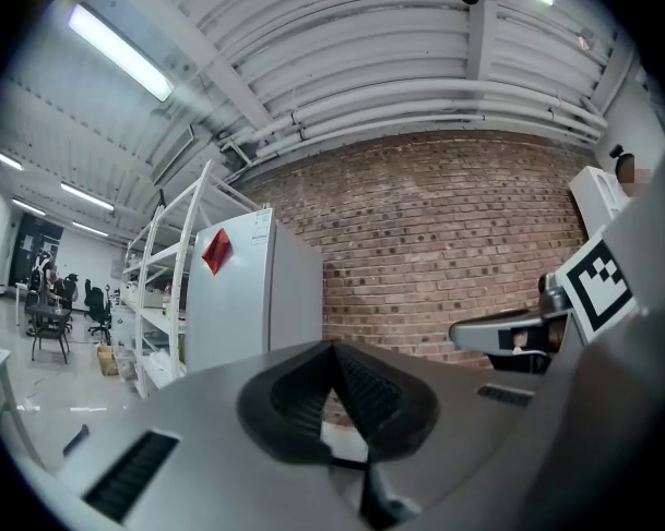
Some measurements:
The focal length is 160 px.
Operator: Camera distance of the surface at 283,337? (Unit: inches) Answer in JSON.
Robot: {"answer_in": 22.7}
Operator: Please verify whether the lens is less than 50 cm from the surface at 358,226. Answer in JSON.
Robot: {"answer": false}
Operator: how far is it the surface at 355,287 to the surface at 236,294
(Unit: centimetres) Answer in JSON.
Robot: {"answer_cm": 67.9}
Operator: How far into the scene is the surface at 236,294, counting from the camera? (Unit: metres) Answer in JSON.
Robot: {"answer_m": 0.518}
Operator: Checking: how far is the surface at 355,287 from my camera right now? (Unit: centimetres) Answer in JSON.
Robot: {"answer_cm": 100.3}
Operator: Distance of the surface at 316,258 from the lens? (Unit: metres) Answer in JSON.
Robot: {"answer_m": 0.930}
